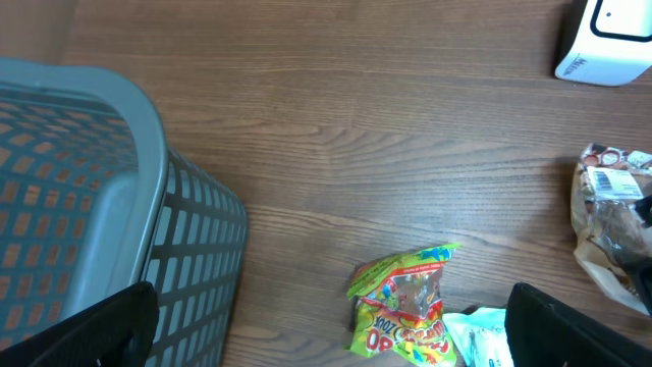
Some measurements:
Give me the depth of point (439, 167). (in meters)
Point (439, 167) has a depth from the camera of 0.444 meters.
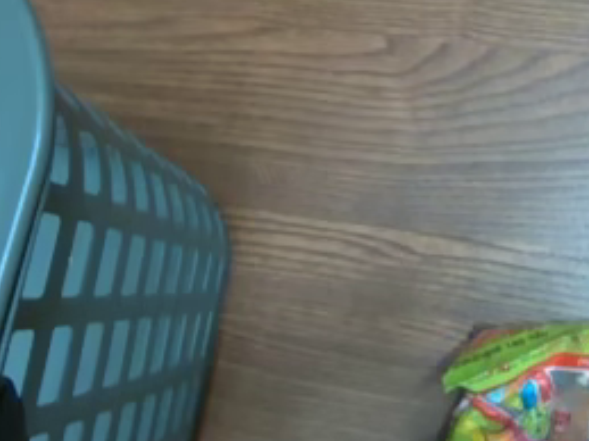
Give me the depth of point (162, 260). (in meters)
Point (162, 260) has a depth from the camera of 0.350 meters.
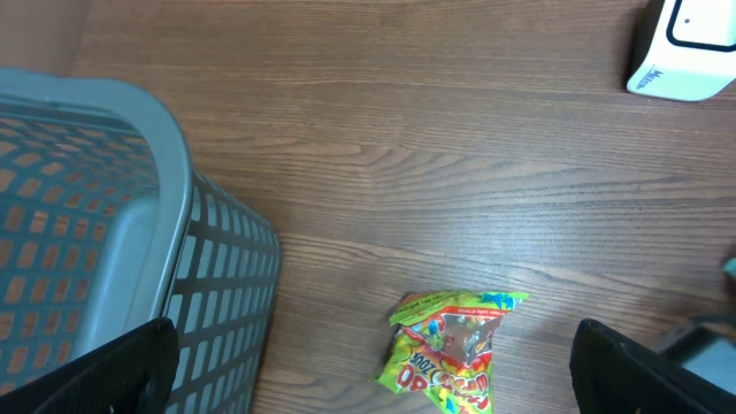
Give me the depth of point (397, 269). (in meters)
Point (397, 269) has a depth from the camera of 0.447 meters.
